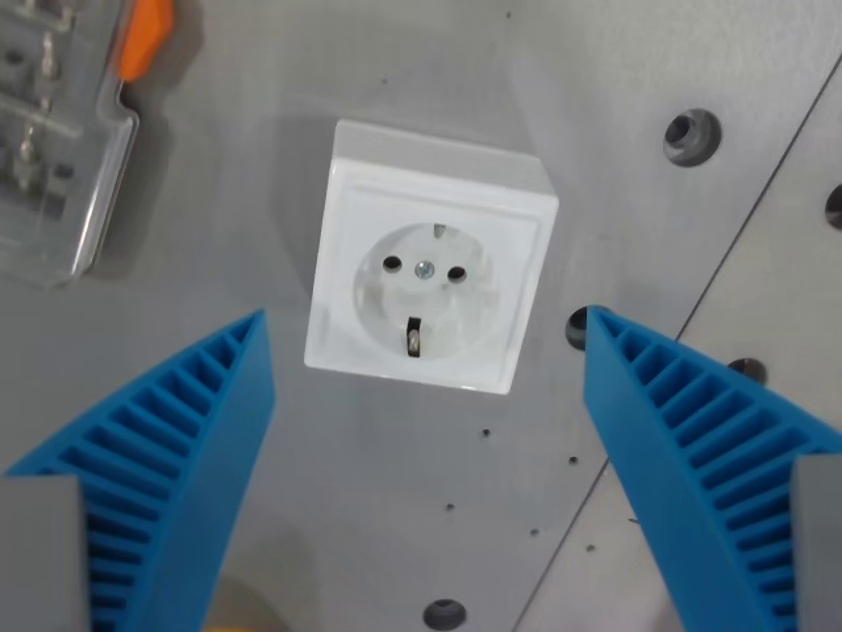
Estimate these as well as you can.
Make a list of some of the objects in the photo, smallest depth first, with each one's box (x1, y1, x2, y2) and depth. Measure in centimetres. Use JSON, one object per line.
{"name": "clear plastic case", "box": [0, 0, 138, 287], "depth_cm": 22.3}
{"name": "white power socket", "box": [304, 121, 558, 394], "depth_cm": 22.7}

